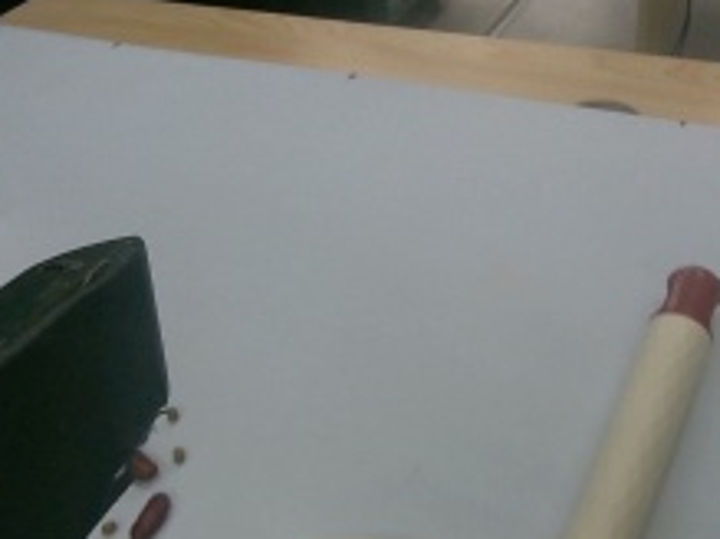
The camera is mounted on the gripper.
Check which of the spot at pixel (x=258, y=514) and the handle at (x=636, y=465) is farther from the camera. The spot at pixel (x=258, y=514) is the more distant one.
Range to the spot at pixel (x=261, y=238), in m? The spot at pixel (x=261, y=238) sits about 0.351m away.
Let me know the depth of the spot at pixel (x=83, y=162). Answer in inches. Somewhere near 17.0in.
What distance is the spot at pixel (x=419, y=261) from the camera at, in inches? It's roughly 12.5in from the lens.
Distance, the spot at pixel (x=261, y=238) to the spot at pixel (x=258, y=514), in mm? About 144mm.
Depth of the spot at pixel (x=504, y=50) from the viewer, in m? Roughly 0.477m.
